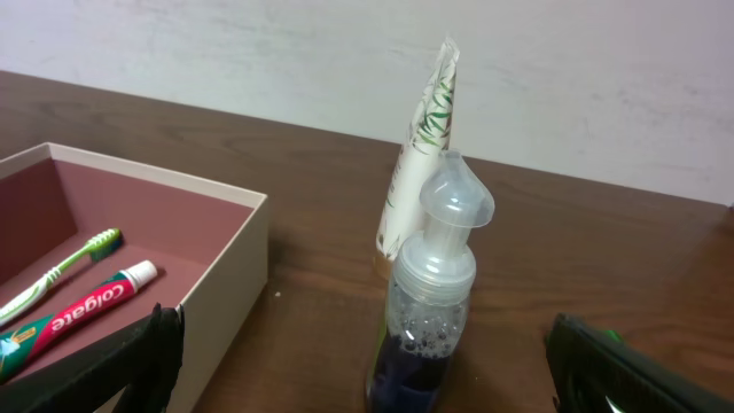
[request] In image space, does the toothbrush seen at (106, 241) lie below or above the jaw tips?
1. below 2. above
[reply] 2
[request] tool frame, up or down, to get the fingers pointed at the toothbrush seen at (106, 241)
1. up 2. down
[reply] 2
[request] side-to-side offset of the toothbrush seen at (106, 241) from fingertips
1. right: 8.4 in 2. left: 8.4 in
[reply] 2
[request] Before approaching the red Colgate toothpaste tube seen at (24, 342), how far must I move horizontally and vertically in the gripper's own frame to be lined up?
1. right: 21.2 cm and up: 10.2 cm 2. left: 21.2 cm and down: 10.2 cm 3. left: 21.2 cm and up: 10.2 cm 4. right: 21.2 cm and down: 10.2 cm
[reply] 2
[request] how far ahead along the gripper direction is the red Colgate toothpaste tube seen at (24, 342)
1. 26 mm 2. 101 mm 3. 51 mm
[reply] 2
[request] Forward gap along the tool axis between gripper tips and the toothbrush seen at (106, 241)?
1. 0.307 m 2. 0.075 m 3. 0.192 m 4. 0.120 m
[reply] 3
